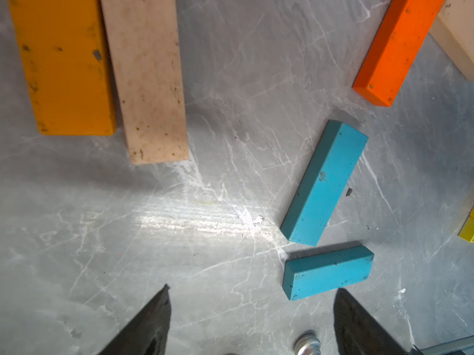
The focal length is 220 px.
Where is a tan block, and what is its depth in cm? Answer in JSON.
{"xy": [149, 76], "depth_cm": 10.2}
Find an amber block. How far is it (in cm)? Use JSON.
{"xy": [62, 59], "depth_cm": 8.9}
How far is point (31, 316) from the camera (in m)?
0.131
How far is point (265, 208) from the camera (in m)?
0.166
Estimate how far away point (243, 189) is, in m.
0.153
